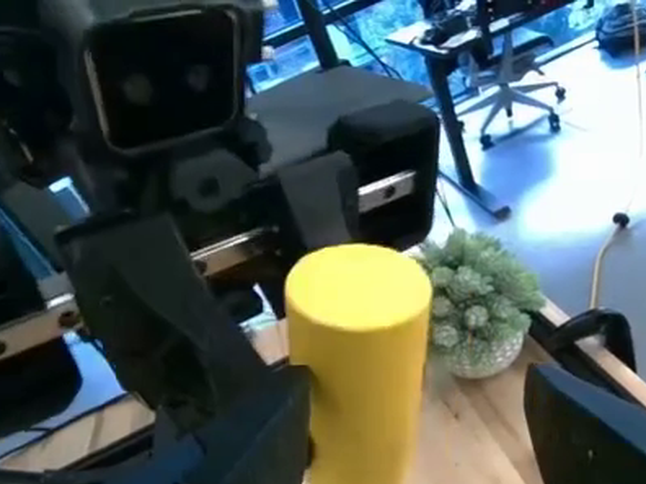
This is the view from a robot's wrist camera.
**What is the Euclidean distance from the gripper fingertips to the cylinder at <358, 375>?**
Roughly 0.014 m.

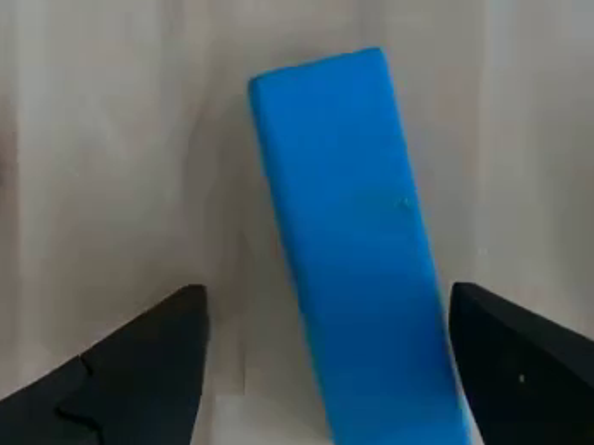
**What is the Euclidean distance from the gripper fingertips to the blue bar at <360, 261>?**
Roughly 0.015 m.

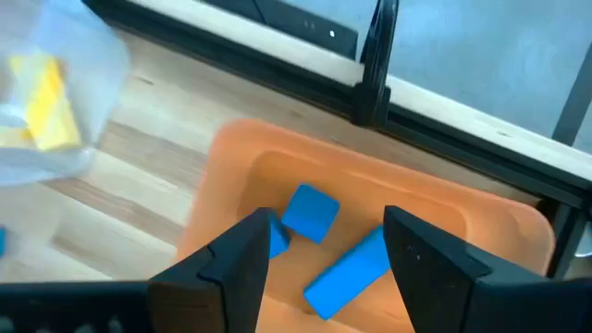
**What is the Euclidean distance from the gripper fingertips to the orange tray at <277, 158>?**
Roughly 0.130 m.

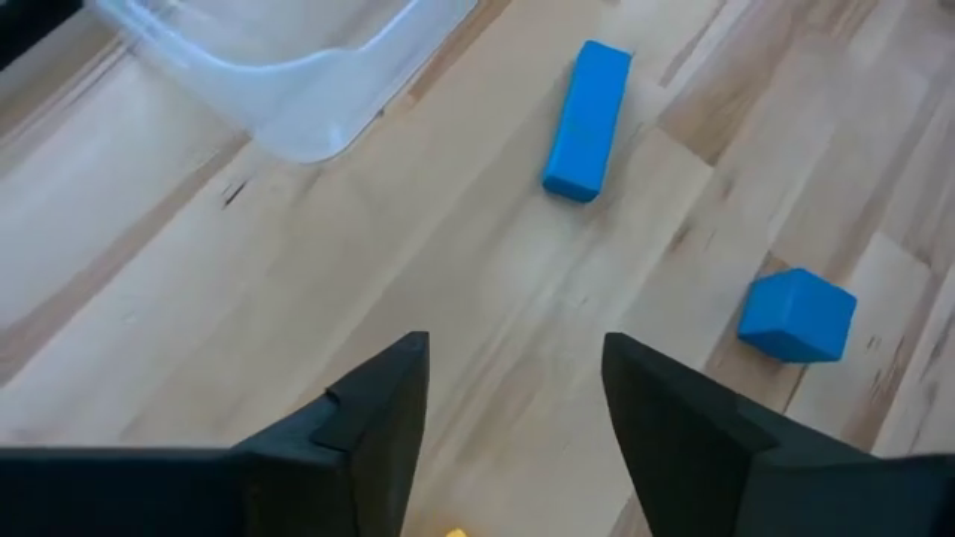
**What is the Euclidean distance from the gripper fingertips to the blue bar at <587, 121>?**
Roughly 0.148 m.

